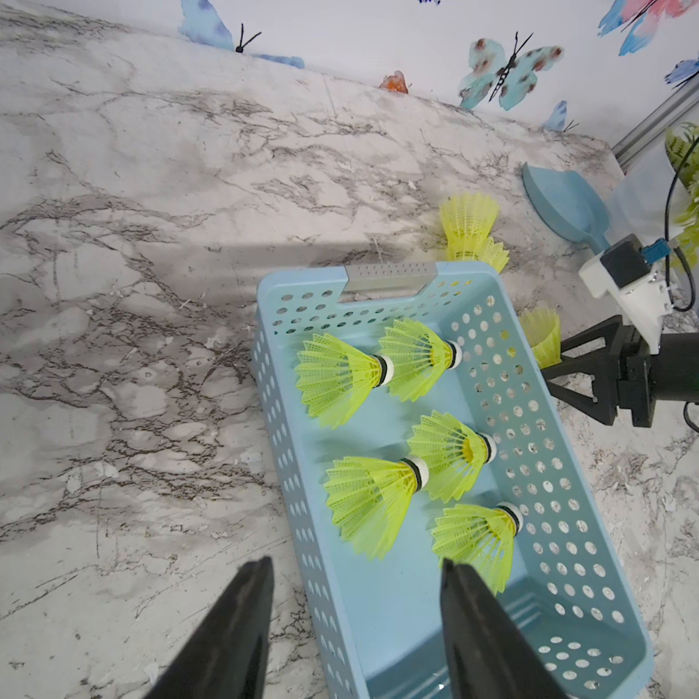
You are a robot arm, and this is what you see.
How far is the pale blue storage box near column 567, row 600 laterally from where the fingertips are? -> Roughly 16.4 cm right for the pale blue storage box near column 567, row 600.
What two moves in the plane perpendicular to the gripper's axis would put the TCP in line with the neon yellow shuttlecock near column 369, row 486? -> The sideways and vertical offset from the gripper's axis to the neon yellow shuttlecock near column 369, row 486 is 1.1 cm right and 10.3 cm down.
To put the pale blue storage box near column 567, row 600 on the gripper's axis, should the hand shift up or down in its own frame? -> To aim directly at the pale blue storage box near column 567, row 600, the end effector must shift, in its own frame, down.
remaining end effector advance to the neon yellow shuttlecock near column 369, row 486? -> 13.5 cm from the fingertips.
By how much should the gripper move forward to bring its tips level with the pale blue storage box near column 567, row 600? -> Looks like 12.7 cm.
